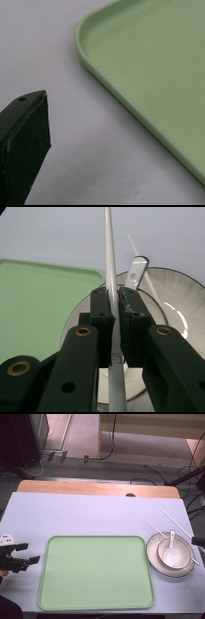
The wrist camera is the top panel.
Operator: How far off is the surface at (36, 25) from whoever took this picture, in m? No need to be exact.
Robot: about 0.20 meters
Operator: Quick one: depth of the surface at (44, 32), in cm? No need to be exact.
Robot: about 19 centimeters
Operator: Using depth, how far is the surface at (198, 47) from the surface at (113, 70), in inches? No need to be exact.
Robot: about 3 inches
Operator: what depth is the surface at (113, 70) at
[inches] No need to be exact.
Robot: about 7 inches
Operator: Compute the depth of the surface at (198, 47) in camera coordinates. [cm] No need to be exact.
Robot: about 21 centimeters
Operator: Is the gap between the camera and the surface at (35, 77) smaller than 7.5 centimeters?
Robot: nope
